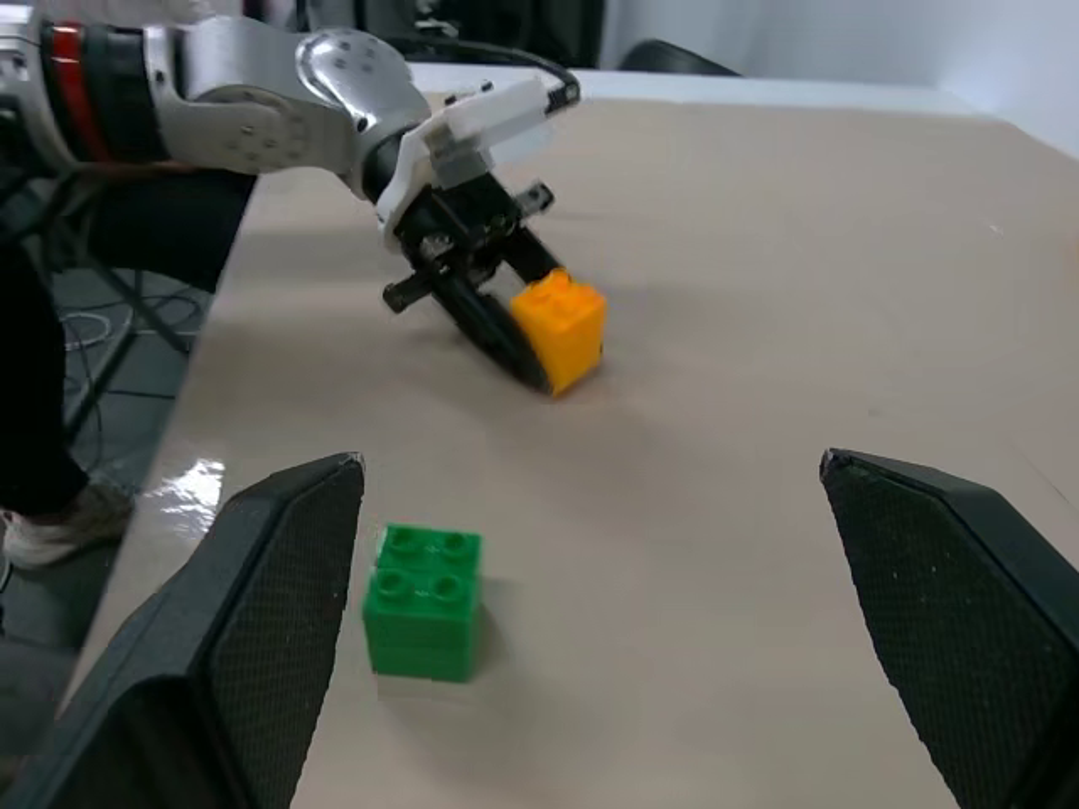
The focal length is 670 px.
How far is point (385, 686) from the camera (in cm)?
20.3
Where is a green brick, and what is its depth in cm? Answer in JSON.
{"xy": [422, 600], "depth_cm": 18.3}
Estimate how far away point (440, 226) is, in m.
0.286
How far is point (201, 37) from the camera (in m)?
0.283
